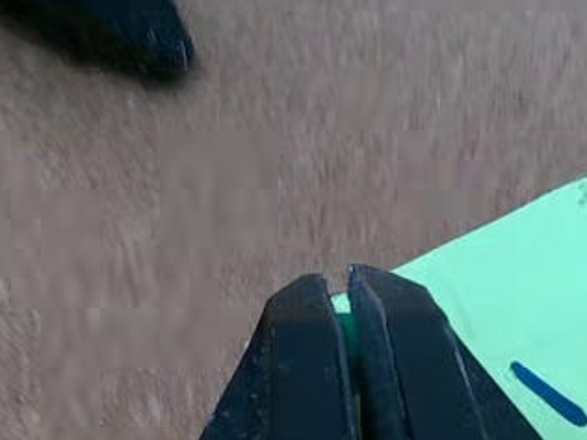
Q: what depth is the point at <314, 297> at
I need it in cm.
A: 8.6 cm.
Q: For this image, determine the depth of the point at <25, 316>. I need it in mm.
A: 122 mm.
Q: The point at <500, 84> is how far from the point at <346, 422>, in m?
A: 0.112 m.
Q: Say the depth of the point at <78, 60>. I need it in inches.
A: 6.3 in.
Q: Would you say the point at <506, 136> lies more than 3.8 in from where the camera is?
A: Yes.
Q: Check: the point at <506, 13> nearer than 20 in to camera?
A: Yes.
